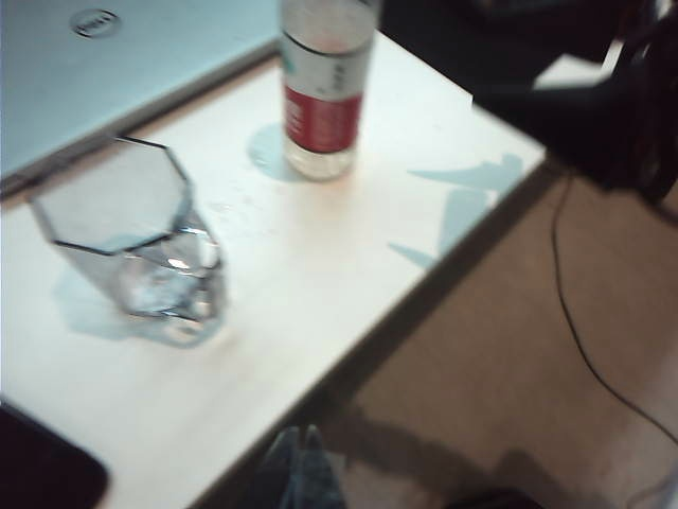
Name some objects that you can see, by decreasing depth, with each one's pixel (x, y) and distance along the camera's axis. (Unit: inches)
silver Dell laptop: [75, 74], 16.2 in
clear plastic bottle: [326, 45], 12.2 in
clear glass cup: [122, 213], 12.0 in
black smartphone: [38, 469], 10.7 in

